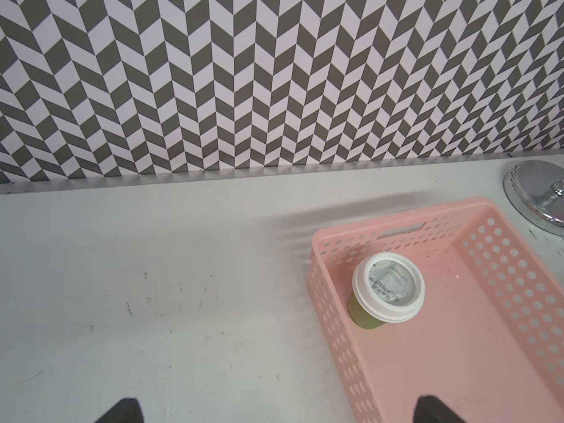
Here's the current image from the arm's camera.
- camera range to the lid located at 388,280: 30.3 centimeters
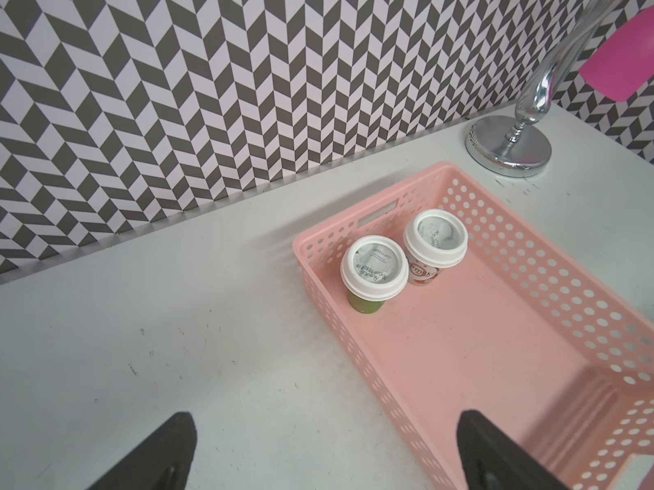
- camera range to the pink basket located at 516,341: 33.6 centimeters
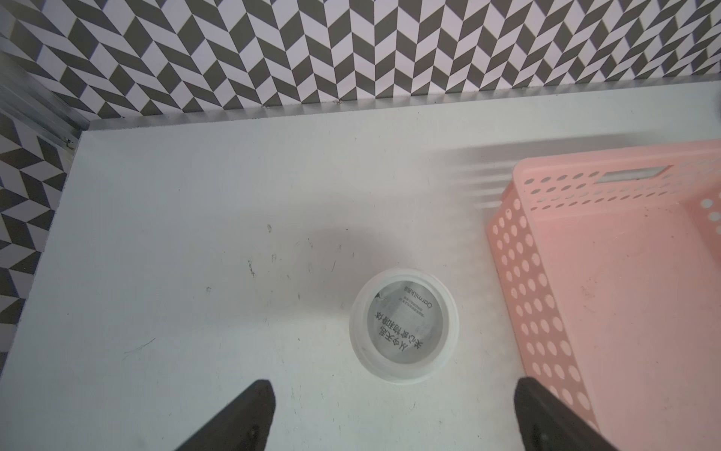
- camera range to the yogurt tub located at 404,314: 17.1 centimeters
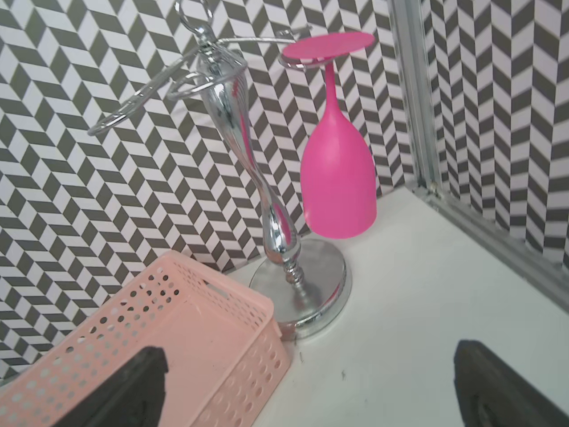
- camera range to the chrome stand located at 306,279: 39.4 centimeters
